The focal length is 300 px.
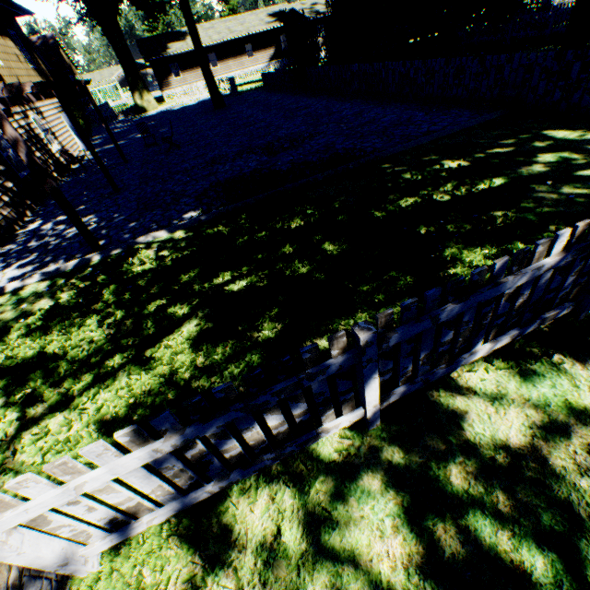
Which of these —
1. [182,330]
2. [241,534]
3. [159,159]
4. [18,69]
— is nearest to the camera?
[241,534]

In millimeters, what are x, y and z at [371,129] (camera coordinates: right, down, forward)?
(2564, -5579, 9945)

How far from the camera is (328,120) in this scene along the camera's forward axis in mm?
12219

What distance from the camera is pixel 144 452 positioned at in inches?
70.1

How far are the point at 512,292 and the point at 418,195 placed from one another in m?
3.95

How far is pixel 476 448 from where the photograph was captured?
94.8 inches

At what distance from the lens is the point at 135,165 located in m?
13.2

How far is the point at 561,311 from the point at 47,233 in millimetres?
11550

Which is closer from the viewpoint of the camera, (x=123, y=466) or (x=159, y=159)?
(x=123, y=466)

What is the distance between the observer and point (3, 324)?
5344 millimetres

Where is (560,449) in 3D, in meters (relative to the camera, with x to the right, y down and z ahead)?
(2.06, 1.20, 2.29)

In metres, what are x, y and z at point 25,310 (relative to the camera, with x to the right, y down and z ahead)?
(-5.08, 0.29, 5.55)

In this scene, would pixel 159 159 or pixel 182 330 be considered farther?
pixel 159 159

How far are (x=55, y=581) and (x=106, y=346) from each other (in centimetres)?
263

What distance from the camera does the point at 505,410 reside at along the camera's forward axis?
2576 millimetres

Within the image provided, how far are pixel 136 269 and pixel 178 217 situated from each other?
7.62 feet

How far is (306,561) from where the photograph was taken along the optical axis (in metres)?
2.10

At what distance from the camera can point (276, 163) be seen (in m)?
9.23

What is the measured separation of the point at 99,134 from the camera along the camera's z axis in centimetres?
2595

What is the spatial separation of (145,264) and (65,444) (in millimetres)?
3604

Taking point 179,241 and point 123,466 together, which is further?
point 179,241

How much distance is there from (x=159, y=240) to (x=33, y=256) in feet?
11.9

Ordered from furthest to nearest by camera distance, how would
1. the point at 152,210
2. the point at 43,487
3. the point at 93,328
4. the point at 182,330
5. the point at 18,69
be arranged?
1. the point at 18,69
2. the point at 152,210
3. the point at 93,328
4. the point at 182,330
5. the point at 43,487
